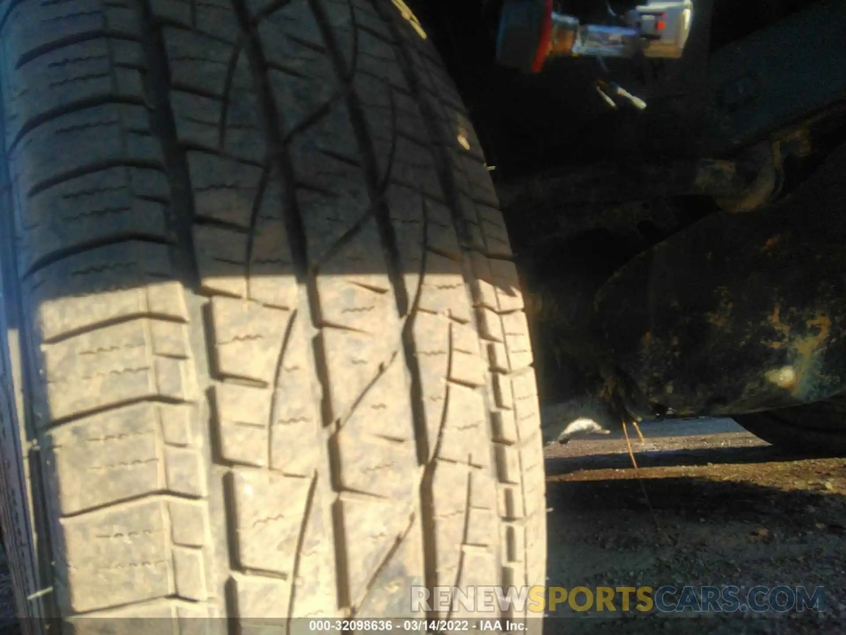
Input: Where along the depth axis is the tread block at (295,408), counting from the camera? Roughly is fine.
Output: 17 in
